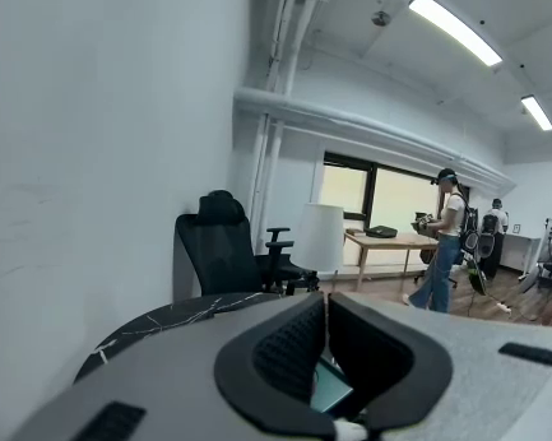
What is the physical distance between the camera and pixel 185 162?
110.7cm

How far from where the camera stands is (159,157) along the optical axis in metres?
0.811

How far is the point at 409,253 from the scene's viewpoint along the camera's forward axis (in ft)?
9.386

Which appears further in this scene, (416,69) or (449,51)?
(416,69)

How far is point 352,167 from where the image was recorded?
2.743 meters

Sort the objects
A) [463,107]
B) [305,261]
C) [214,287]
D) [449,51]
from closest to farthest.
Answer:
[305,261], [214,287], [449,51], [463,107]

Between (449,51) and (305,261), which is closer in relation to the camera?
(305,261)

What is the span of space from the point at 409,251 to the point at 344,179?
70.58 inches

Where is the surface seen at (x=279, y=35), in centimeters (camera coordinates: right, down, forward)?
(-7.9, -188.9, 149.4)

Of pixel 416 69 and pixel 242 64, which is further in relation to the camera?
pixel 416 69

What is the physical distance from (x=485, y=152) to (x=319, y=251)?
4901 millimetres

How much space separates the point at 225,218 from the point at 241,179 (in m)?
1.130

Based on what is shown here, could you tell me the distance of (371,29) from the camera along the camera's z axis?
1570mm

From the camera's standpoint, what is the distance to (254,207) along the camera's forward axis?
2.363 m

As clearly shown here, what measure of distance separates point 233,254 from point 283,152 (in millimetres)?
1597

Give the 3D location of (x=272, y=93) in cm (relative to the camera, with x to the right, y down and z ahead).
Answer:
(-9.4, -129.2, 176.1)

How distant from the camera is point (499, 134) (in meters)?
2.365

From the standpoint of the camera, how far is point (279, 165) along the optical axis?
2444 millimetres

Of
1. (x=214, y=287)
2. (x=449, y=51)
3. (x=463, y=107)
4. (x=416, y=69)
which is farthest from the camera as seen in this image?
(x=463, y=107)

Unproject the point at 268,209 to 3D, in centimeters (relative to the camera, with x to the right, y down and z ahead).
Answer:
(-9.6, -13.1, 237.3)

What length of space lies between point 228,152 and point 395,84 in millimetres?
2698

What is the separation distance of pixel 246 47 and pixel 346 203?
96.82 inches

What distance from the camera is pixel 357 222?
290.0 cm
